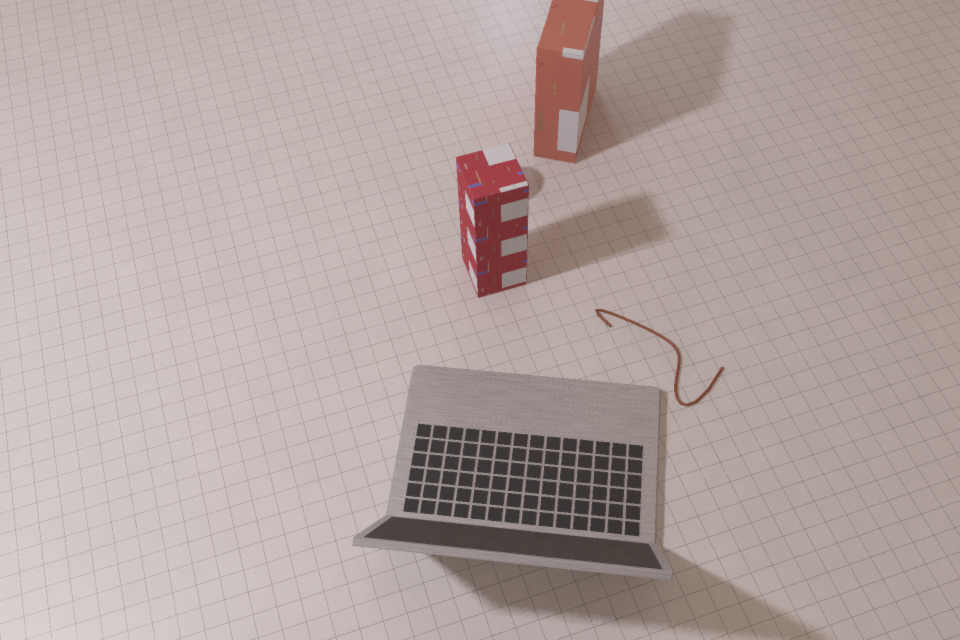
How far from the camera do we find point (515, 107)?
60.94 inches

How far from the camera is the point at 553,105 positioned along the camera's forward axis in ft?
4.602

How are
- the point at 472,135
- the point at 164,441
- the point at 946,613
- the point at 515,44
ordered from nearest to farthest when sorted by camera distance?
the point at 946,613 < the point at 164,441 < the point at 472,135 < the point at 515,44

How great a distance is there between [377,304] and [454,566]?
364mm

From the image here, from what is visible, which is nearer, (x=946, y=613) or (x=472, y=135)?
(x=946, y=613)

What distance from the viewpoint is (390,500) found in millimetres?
1199

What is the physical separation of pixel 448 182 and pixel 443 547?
0.622 metres

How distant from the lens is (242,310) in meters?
1.362

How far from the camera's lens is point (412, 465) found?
1222 millimetres

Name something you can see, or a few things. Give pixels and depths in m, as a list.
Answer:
- box (566,76): 1.355 m

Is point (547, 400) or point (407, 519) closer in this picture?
point (407, 519)

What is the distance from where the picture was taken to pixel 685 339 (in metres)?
1.322

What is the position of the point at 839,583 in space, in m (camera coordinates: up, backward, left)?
(-0.284, -1.147, -0.388)

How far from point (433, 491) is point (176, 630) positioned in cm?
31.2

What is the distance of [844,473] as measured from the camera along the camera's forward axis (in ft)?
3.994

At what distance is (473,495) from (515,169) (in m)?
0.375

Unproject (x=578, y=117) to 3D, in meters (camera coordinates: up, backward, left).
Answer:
(0.268, -1.409, -0.131)

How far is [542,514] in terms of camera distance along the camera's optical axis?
1185mm
